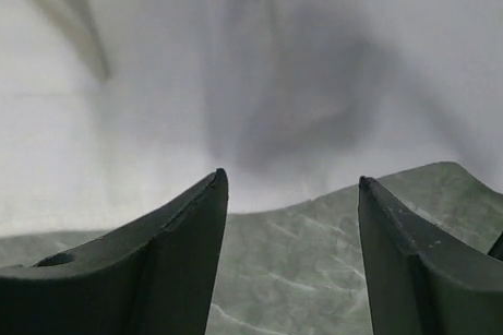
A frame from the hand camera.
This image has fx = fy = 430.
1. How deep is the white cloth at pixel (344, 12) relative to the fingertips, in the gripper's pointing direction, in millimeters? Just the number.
37
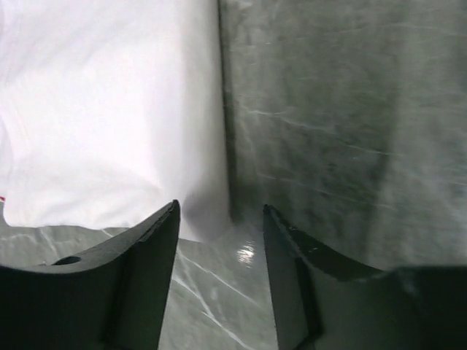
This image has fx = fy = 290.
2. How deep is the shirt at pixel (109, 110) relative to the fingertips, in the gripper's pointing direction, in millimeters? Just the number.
63
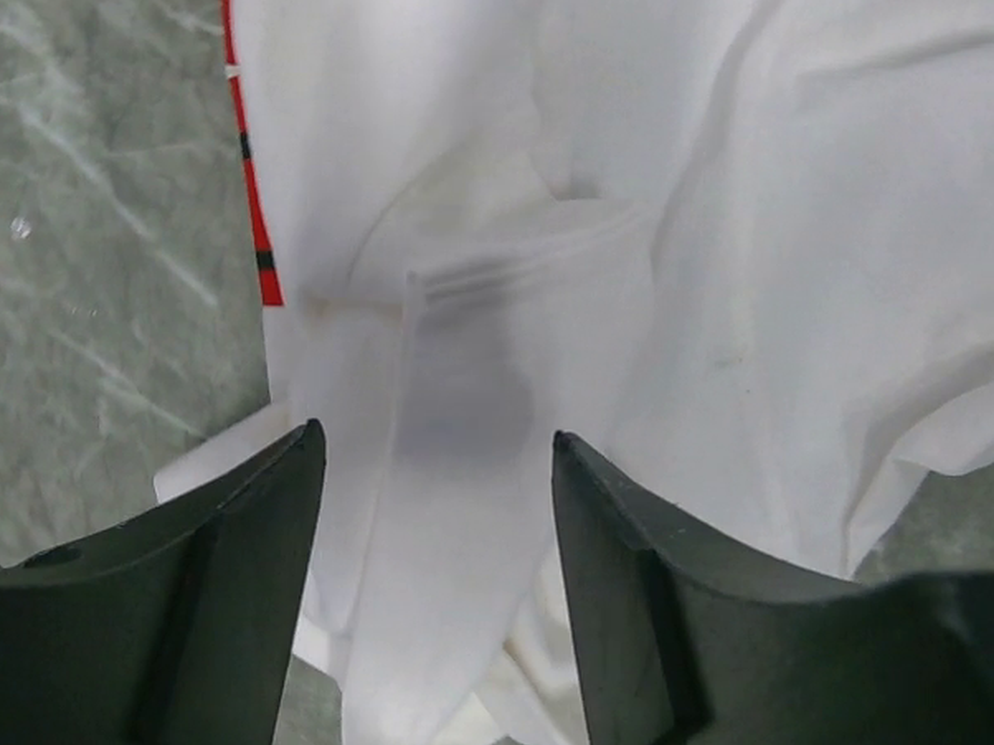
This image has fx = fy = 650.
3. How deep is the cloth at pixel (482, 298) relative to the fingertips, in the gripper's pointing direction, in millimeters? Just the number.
36
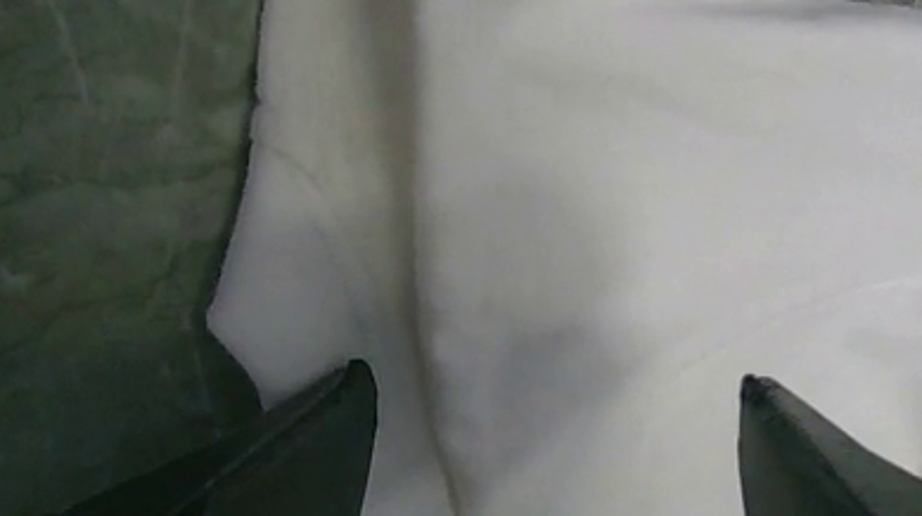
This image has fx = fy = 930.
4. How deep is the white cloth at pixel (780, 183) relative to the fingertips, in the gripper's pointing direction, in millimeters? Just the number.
73
